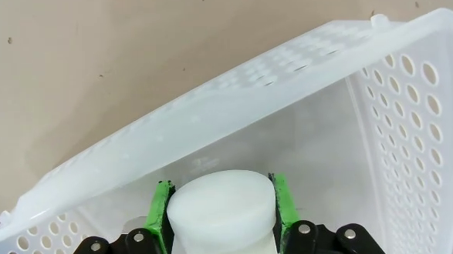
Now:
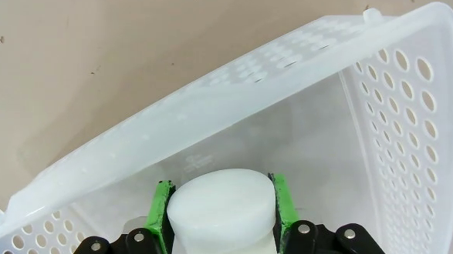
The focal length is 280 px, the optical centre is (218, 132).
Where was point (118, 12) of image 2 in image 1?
[127, 15]
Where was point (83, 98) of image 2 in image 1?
[91, 100]
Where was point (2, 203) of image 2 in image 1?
[7, 204]
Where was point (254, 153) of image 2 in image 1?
[260, 156]
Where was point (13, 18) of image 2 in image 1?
[21, 19]
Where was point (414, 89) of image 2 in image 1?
[419, 93]
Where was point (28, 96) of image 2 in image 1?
[36, 97]
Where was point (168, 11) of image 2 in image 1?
[177, 15]
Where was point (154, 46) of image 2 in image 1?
[163, 49]
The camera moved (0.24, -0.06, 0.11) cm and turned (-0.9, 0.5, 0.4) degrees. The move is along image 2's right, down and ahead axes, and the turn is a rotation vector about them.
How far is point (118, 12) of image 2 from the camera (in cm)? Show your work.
In image 1: (127, 15)
Lens distortion: too large to triangulate
Estimated depth ≈ 11.5 cm
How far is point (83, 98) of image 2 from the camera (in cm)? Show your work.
In image 1: (91, 100)
Lens distortion: too large to triangulate
Estimated depth ≈ 13.3 cm
